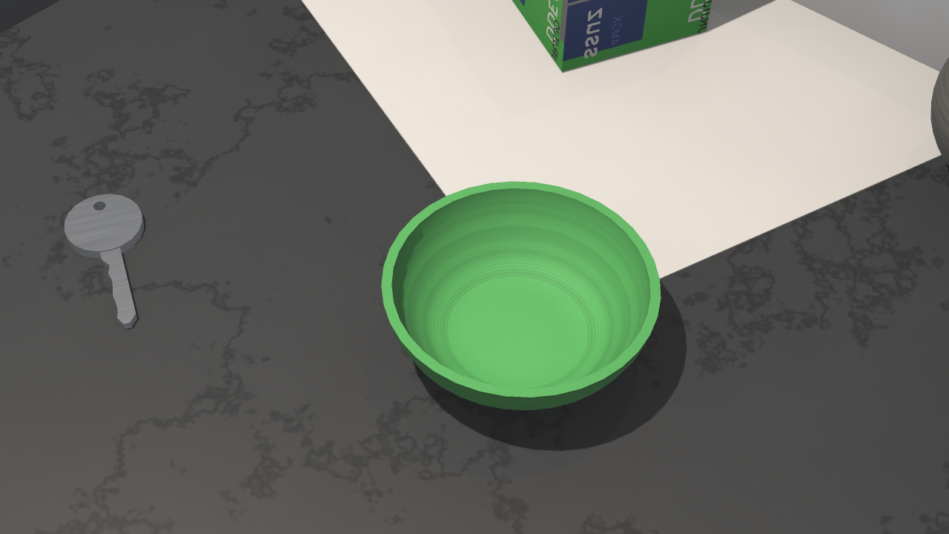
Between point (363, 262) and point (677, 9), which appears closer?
point (363, 262)

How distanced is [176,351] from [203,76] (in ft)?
0.410

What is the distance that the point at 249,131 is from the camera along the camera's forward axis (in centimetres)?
48.7

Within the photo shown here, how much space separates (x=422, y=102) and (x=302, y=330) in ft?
0.356

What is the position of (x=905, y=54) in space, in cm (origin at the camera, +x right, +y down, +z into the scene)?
(16.1, -7.9, 51.8)

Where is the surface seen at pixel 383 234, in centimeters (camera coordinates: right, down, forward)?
(-3.0, -1.1, 45.7)

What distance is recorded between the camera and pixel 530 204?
0.436 meters

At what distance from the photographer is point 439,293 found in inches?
16.97

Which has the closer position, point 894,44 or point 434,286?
point 434,286

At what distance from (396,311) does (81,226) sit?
12.0 cm

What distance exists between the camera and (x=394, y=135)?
487mm

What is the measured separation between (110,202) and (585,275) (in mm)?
159

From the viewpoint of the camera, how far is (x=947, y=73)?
1.478 feet

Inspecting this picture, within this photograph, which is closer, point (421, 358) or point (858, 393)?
point (421, 358)

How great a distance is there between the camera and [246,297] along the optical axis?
17.26 inches

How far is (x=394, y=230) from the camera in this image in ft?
1.503

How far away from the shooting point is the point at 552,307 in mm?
432
